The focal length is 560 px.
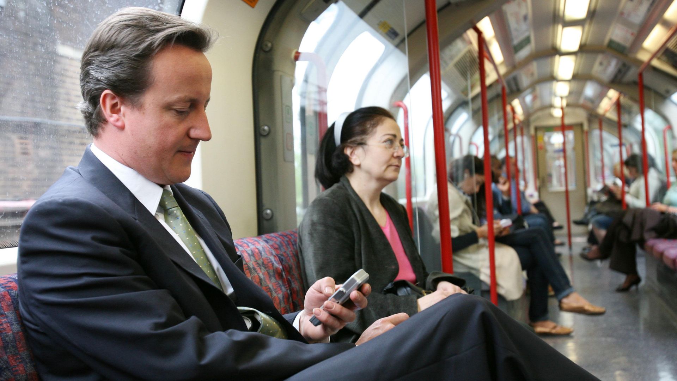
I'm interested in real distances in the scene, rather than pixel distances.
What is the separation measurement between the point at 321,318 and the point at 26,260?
2.26 feet

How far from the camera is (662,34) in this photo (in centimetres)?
696

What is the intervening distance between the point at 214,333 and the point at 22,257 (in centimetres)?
39

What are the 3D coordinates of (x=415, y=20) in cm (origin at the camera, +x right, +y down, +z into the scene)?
(40, -89, 292)

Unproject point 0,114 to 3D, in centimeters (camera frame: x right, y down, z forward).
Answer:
(-97, -22, 160)

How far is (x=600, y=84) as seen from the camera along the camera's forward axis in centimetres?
1086

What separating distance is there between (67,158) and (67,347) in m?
0.94

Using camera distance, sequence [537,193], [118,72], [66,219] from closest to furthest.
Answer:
[66,219]
[118,72]
[537,193]

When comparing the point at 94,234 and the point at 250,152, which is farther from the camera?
the point at 250,152

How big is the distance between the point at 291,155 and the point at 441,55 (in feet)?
6.33

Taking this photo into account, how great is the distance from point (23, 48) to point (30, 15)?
11 cm

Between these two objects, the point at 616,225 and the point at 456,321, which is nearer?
the point at 456,321

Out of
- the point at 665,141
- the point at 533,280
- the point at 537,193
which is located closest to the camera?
the point at 533,280

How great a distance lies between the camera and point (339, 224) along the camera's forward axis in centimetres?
220

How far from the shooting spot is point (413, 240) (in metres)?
2.56

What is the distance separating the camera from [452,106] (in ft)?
13.8

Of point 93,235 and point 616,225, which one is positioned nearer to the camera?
point 93,235

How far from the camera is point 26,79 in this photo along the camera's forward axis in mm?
1669

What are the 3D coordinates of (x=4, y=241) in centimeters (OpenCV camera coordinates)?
(-94, 14, 156)

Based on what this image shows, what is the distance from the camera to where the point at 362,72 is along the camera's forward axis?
296 centimetres

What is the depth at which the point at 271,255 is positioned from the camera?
2105mm

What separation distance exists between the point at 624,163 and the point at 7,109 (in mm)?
9375

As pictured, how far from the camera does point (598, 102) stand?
1291cm
